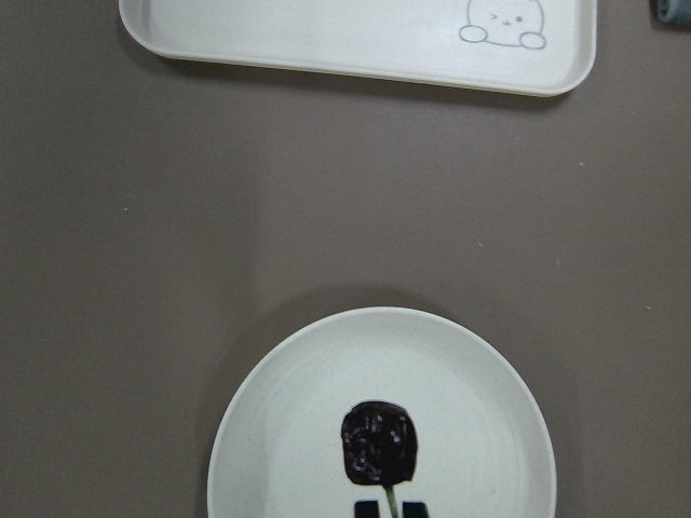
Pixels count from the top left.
Depth of the point at column 615, row 86 from the viewer? -> 13.5 inches.
How far is the point at column 90, row 272 to the point at column 596, row 466? -> 13.5 inches.
Tell me the distance from the camera to the point at column 90, row 272. -> 12.2 inches.
what depth is the point at column 275, row 215 at -> 12.6 inches.
Please tell me the depth of the point at column 290, row 73 as seen from the camera. -> 12.9 inches.
Tell me the distance from the viewpoint to the point at column 313, row 371. -> 12.1 inches.
